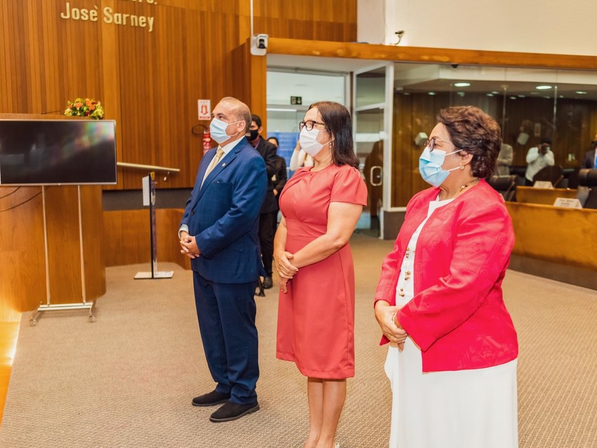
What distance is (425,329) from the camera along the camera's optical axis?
1711 mm

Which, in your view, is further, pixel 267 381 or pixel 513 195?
pixel 513 195

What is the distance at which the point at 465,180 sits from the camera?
1.82m

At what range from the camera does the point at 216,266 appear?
3032 millimetres

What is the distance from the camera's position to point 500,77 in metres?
9.54

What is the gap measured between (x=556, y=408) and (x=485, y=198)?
2.09 meters

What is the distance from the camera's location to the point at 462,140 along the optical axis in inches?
70.2

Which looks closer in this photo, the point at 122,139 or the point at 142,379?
the point at 142,379

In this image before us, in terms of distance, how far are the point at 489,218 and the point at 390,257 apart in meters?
0.46

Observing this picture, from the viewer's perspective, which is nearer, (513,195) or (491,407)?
(491,407)

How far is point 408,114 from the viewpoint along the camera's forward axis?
9595 millimetres

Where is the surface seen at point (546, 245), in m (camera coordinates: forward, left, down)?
(6.70, -2.87, 0.25)

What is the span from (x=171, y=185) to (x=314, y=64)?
298 cm

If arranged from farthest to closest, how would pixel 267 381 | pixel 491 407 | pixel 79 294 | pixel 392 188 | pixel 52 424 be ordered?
pixel 392 188 > pixel 79 294 > pixel 267 381 > pixel 52 424 > pixel 491 407

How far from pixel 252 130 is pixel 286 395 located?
2.67 meters

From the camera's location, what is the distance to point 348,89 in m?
9.91

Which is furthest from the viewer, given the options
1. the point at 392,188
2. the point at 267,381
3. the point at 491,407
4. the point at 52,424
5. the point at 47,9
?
the point at 392,188

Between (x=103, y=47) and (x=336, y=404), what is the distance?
21.2 ft

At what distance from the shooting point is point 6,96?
7074mm

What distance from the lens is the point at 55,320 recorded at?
5.01 m

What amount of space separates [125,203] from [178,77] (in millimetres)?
1925

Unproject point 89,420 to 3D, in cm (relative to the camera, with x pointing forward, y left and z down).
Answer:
(307, 112, 105)

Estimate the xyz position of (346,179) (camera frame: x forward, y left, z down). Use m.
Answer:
(2.40, -0.20, -0.18)
